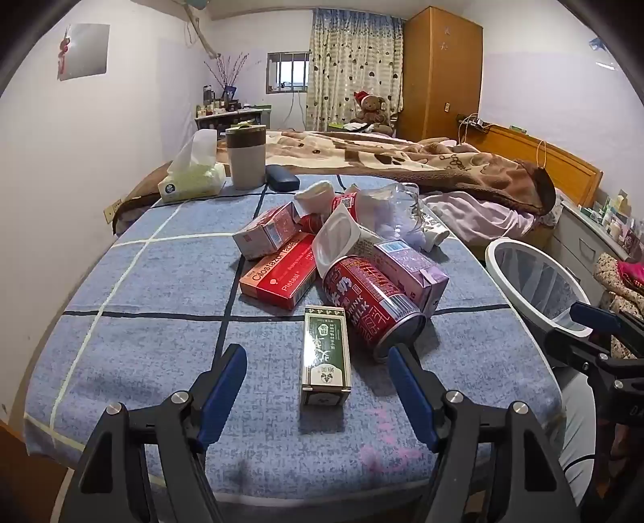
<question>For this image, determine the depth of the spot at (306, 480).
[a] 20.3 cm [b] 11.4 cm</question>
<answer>[b] 11.4 cm</answer>
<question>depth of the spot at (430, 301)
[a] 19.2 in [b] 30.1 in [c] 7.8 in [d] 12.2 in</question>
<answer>[c] 7.8 in</answer>
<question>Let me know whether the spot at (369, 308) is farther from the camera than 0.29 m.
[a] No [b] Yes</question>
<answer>[a] No</answer>
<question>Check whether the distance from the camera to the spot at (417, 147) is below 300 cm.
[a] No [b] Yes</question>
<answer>[b] Yes</answer>
